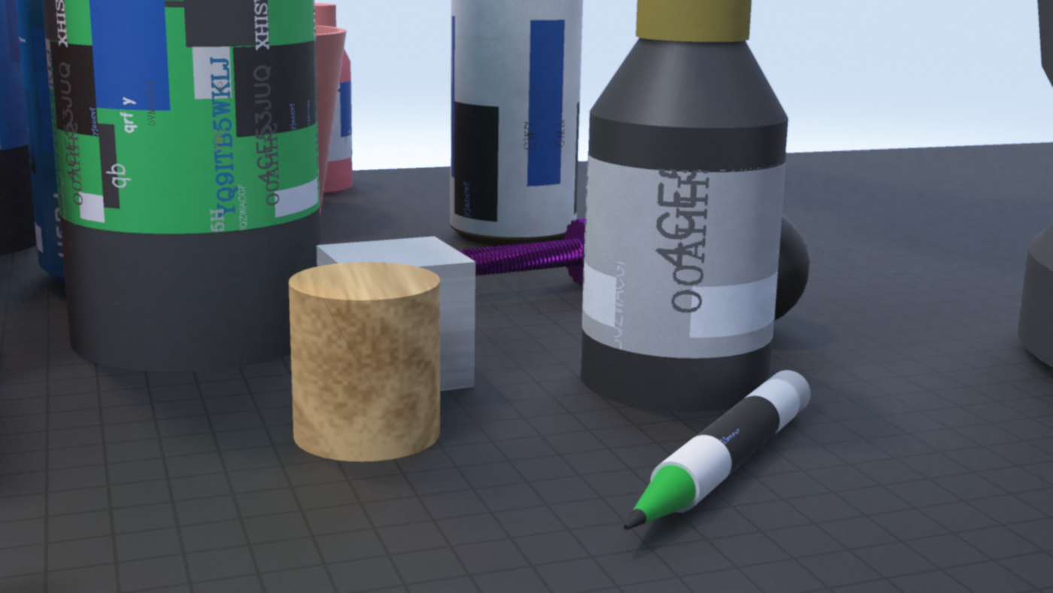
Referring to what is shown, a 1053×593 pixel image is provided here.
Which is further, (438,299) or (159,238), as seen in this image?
(159,238)

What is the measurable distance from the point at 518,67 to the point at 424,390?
0.220 meters

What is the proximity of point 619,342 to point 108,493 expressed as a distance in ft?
0.441

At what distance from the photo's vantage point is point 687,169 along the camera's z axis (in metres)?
0.321

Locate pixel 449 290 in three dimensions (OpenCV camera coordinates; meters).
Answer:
(-0.021, -0.002, 0.343)

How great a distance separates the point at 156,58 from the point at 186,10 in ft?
0.049

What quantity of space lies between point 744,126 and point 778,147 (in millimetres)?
16

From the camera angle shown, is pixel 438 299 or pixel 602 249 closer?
pixel 438 299

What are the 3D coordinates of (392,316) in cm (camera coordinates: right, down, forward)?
(-3.1, 0.5, 29.4)

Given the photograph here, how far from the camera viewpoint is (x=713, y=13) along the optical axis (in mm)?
322

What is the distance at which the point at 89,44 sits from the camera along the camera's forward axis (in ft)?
1.116

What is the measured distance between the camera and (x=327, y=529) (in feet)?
0.875

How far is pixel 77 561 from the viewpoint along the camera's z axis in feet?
0.823

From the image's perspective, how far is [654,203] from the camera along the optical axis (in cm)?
32.5

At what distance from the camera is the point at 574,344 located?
0.393 m

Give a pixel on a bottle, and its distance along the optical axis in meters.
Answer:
[683,214], 0.324 meters

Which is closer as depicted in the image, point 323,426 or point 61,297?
point 323,426

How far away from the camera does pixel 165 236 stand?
0.351 metres
